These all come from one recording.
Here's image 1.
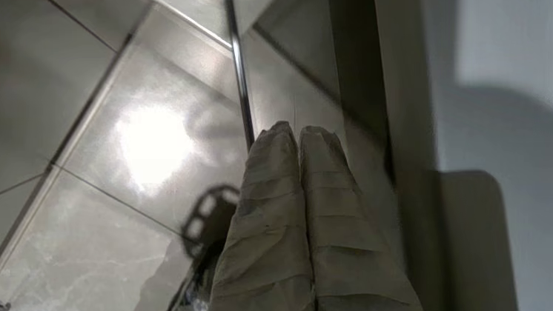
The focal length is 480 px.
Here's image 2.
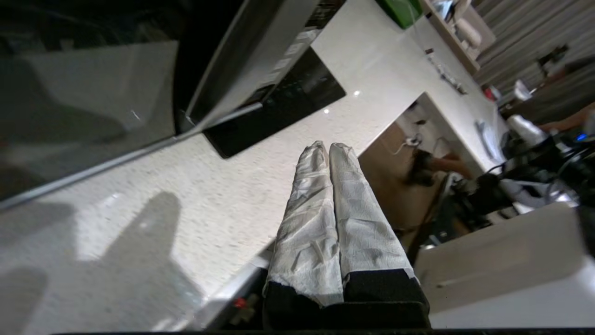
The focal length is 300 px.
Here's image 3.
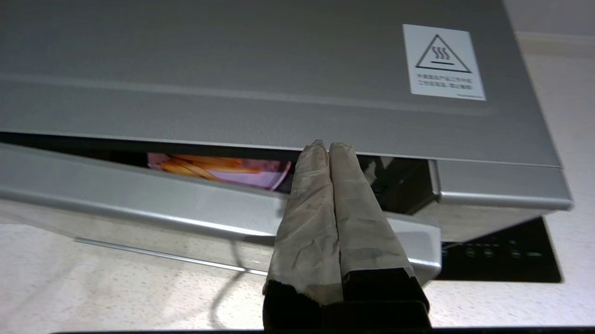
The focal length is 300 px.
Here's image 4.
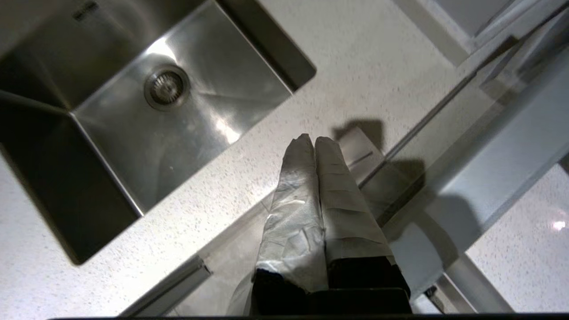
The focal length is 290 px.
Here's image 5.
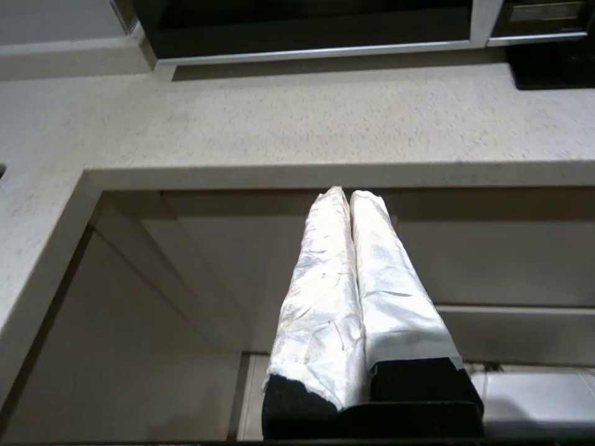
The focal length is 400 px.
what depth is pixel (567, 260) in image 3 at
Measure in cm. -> 47.7 centimetres
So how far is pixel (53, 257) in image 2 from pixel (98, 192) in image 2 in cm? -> 5.8 centimetres
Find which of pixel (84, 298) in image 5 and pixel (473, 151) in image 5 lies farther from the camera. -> pixel (84, 298) in image 5
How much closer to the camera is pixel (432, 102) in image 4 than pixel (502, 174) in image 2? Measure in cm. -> 24.8 centimetres
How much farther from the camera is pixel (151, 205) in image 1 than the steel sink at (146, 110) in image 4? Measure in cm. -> 46.4 centimetres
